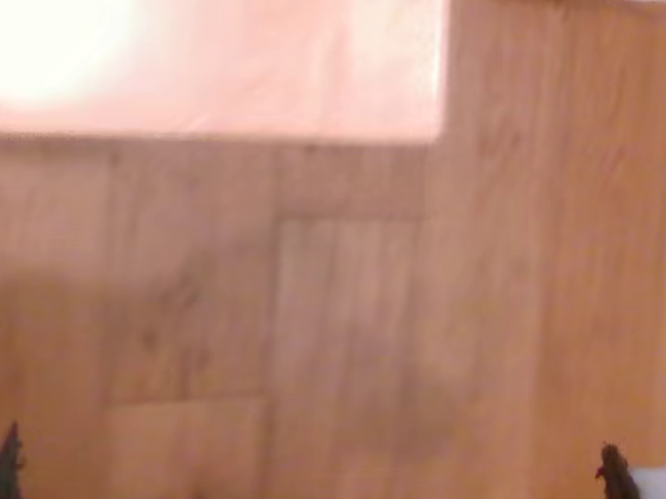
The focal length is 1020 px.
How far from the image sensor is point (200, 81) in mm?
334

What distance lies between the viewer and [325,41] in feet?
1.132

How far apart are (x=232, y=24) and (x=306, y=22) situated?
0.026 m

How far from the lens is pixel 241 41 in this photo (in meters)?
0.335

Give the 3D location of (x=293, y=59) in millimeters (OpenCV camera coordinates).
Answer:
(-13, -64, 343)

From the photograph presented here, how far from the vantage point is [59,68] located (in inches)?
12.40

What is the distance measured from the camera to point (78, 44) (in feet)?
1.035

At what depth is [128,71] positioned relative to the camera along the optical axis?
12.76 inches

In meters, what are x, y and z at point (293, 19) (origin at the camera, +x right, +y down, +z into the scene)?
(-0.013, -0.077, 0.339)

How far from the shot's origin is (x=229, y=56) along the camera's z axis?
0.335 m

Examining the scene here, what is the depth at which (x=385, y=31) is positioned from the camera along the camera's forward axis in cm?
35.1

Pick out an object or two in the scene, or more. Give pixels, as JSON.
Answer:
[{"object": "wooden floor", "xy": [475, 291]}]
